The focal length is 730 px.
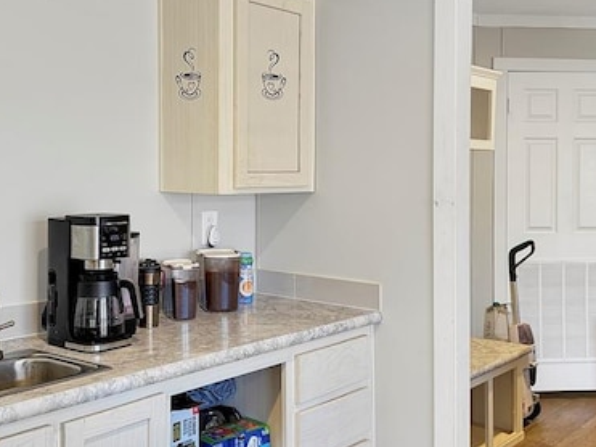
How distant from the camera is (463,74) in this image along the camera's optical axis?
257cm

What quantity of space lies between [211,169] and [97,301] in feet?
2.15

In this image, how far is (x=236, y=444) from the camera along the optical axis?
7.81 feet

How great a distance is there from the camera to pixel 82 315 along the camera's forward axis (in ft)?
7.00

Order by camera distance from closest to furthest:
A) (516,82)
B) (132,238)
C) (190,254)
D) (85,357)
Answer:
(85,357) → (132,238) → (190,254) → (516,82)

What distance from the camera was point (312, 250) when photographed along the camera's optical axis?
2.98 m

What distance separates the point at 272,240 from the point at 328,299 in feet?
1.24

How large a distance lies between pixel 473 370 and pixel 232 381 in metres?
1.25

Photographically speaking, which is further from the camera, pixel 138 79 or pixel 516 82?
pixel 516 82

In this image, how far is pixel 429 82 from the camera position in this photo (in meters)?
2.60

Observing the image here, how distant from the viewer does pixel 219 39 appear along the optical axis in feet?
8.19

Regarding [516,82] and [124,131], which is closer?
[124,131]

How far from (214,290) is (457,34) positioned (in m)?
1.26

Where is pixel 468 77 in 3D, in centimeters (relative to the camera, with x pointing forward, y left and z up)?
(259, -60, 51)

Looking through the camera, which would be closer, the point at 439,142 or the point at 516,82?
the point at 439,142

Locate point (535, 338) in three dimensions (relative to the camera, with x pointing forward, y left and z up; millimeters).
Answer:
(4860, -1534, -740)

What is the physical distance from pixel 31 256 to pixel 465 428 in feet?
5.22

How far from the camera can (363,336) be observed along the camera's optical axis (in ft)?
9.01

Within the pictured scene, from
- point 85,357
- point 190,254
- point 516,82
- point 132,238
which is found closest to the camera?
point 85,357

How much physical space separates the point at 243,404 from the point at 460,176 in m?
1.09

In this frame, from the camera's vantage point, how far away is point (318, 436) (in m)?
2.53

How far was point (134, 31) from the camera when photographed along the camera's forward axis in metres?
2.61

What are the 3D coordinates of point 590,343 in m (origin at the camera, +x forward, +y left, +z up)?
(4.89, -1.89, -0.77)
